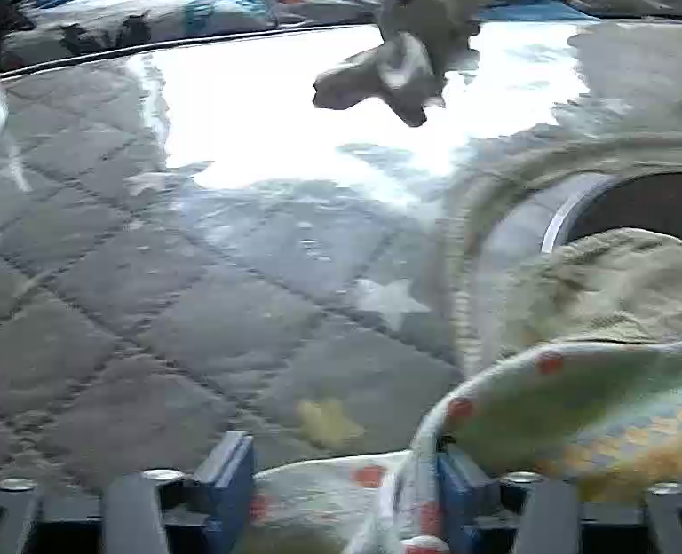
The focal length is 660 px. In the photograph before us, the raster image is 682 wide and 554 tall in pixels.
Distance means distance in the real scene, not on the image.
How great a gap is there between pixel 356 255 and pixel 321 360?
0.193 feet

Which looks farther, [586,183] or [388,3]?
[388,3]

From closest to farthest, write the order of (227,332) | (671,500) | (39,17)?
1. (671,500)
2. (227,332)
3. (39,17)

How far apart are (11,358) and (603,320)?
0.214m

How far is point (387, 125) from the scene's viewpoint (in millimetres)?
357

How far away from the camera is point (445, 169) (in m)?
0.322

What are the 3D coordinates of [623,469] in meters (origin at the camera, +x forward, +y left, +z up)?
(0.152, -0.072, -0.049)

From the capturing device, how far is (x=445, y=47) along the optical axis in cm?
44.5

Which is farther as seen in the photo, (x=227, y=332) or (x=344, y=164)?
(x=344, y=164)

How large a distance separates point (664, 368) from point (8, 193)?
0.307 m

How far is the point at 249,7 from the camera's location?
134.0cm

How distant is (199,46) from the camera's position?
0.451m

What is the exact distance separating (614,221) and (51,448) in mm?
261

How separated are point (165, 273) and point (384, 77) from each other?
194 mm

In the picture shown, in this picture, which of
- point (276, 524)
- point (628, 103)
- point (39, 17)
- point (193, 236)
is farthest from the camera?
point (39, 17)

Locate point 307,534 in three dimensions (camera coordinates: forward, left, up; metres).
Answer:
(0.152, 0.008, -0.063)

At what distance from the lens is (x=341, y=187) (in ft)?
1.016

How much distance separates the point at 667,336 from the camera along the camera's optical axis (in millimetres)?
188

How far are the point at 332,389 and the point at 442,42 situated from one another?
300 mm

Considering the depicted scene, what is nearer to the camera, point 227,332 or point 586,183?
point 227,332

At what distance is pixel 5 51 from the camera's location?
1234 mm

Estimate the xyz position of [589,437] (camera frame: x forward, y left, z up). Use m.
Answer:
(0.163, -0.066, -0.042)

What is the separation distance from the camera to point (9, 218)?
29.3cm
